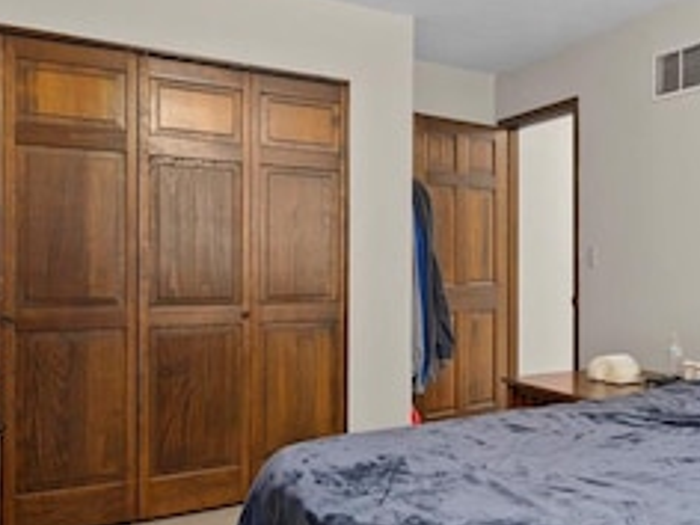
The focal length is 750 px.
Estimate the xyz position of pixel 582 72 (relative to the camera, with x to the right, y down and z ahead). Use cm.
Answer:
(140, -115, 431)

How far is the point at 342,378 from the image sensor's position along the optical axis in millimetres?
4206

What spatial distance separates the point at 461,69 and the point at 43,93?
2.59 metres

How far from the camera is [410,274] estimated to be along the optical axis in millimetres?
4337

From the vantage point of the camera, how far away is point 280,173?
4.10 metres

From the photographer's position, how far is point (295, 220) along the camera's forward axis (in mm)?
4132

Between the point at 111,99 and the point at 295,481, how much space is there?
8.31 ft

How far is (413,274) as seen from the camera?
4.66 metres

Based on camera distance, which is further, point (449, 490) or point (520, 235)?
point (520, 235)

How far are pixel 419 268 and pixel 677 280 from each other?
180 centimetres

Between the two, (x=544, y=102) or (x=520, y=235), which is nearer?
(x=544, y=102)

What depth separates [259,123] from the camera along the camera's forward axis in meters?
4.07

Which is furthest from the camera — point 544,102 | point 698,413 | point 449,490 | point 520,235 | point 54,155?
point 520,235

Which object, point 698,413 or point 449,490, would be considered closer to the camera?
point 449,490

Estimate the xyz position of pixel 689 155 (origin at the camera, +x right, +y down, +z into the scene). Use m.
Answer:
(1.69, -0.54, 3.45)

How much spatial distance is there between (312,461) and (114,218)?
226 cm

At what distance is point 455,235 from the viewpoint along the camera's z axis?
5.35 meters

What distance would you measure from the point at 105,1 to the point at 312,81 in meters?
0.95

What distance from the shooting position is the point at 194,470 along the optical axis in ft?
13.0

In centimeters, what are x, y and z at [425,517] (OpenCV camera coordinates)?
(15, 48, 142)

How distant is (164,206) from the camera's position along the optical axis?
392cm

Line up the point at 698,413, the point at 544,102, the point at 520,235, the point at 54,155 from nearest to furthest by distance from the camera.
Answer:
the point at 698,413
the point at 54,155
the point at 544,102
the point at 520,235

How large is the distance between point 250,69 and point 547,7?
153 cm
